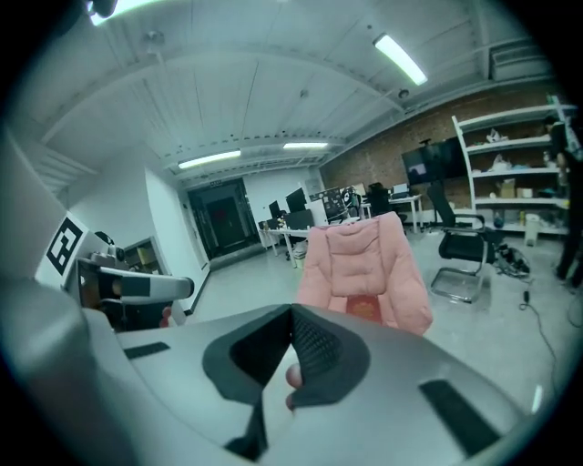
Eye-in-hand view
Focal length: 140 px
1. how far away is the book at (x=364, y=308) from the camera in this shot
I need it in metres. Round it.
0.59 m
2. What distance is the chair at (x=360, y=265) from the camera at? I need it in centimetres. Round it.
84 cm
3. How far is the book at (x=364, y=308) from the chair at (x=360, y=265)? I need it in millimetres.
310 mm
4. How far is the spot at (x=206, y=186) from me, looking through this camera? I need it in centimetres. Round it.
365 cm
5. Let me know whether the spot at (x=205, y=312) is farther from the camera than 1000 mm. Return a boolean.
true
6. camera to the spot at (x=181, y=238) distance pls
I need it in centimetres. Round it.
237 cm
